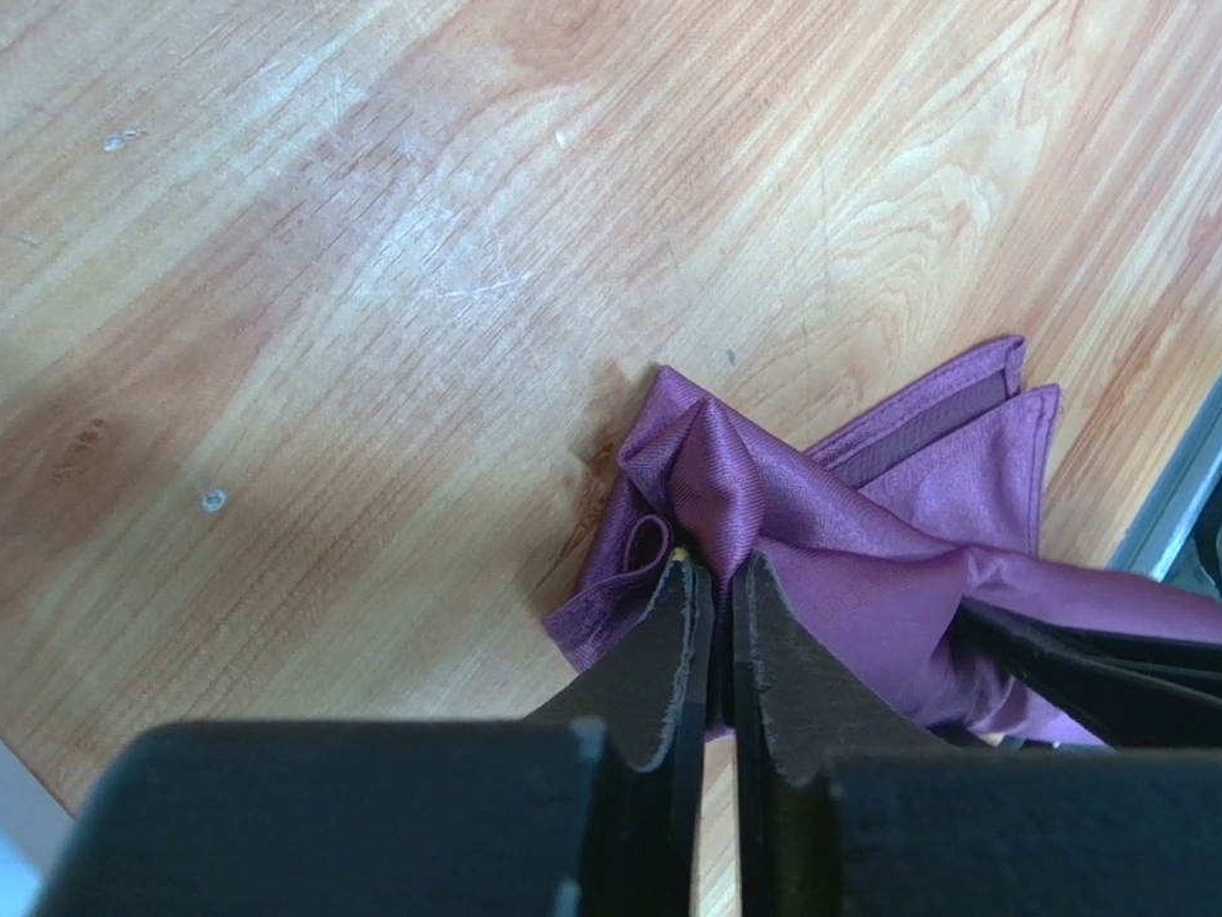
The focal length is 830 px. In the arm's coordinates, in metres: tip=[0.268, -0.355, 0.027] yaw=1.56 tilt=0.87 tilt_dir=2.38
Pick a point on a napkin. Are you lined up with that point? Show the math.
Napkin: at (858, 516)
Where the gripper would land if lowered vertically: (666, 541)
Gap right in the picture ≈ 0.044 m
Gap up in the picture ≈ -0.001 m
Picture right, in the arm's axes = (cos(yaw), sin(yaw)) = (cos(1.56), sin(1.56)) = (0.011, 1.000)
Picture up, in the arm's axes = (-sin(yaw), cos(yaw)) = (-1.000, 0.011)
Move = gap right × picture right + gap up × picture up = 0.044 × (0.011, 1.000) + (-0.001) × (-1.000, 0.011) = (0.001, 0.044) m
Goal = tip + move = (0.268, -0.355) + (0.001, 0.044) = (0.269, -0.311) m
Distance to move = √(0.001² + 0.044²) = 0.044 m
Lined up (within 0.02 m)? 0.044 ≥ 0.02, so no
